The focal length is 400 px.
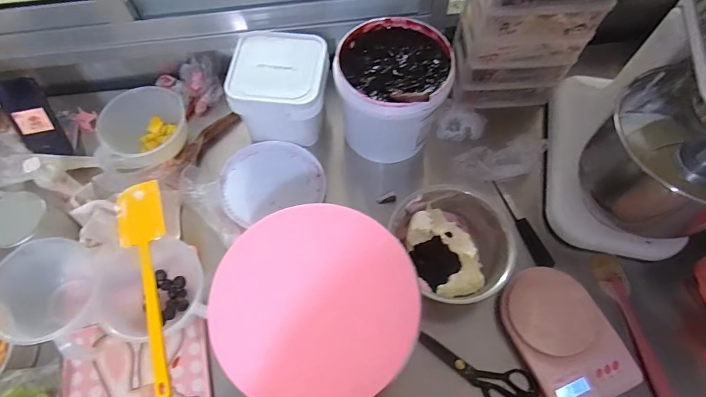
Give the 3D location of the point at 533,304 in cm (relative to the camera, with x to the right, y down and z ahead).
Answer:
(28.6, 16.9, 62.7)

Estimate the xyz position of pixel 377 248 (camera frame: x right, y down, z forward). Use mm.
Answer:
(36, 74, 578)

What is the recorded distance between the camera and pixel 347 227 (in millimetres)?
594

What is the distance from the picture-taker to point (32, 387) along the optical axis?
542mm

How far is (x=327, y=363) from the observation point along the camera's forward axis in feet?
1.717

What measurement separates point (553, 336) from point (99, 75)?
1011 mm

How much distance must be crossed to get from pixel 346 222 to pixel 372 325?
0.506ft

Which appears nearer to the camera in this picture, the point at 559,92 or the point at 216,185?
the point at 216,185

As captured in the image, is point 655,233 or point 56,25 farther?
point 56,25

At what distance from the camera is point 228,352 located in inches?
20.22

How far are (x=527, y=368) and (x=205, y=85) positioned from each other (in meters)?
0.796

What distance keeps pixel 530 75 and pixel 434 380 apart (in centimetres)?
61.0

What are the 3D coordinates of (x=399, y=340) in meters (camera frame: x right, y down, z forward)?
(0.062, 0.191, 0.525)

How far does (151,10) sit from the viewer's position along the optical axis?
77.5 cm

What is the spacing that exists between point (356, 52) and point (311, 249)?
369 mm

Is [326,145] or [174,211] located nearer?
[174,211]

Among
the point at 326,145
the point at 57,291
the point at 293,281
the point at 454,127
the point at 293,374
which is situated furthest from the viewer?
the point at 326,145

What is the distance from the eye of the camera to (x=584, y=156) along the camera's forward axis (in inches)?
26.42

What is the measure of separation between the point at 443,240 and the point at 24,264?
0.650 m

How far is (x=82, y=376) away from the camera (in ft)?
1.946

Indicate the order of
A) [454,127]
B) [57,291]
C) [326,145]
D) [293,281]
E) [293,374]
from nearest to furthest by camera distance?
[293,374], [293,281], [57,291], [454,127], [326,145]

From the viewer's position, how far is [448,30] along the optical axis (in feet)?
2.839

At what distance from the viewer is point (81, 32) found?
897 millimetres
